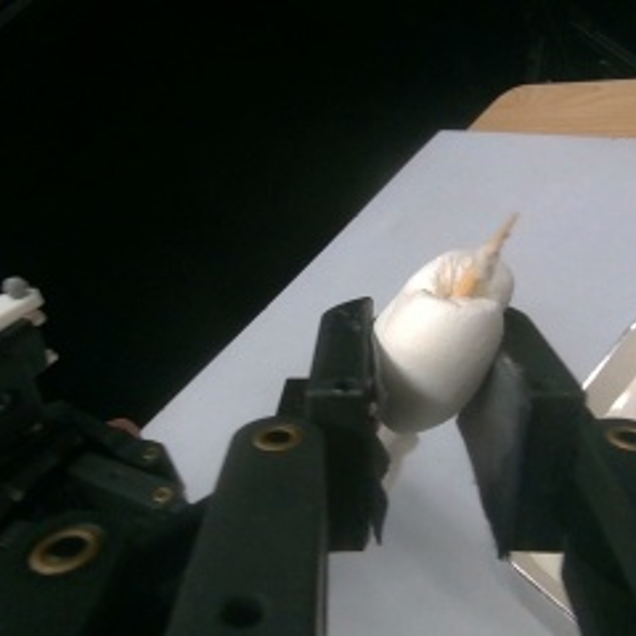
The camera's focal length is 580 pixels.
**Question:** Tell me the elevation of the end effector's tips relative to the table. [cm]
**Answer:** The drop is 17.2cm.

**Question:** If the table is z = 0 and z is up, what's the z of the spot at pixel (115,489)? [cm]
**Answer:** Its height is 15.0cm.

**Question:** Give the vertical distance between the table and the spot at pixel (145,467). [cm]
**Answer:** Its height is 14.4cm.

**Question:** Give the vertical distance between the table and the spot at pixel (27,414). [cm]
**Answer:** It's 17.7cm up.

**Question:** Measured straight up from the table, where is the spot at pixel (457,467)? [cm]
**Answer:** It's 0.0cm up.

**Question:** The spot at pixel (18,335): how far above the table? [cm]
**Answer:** Its height is 19.6cm.

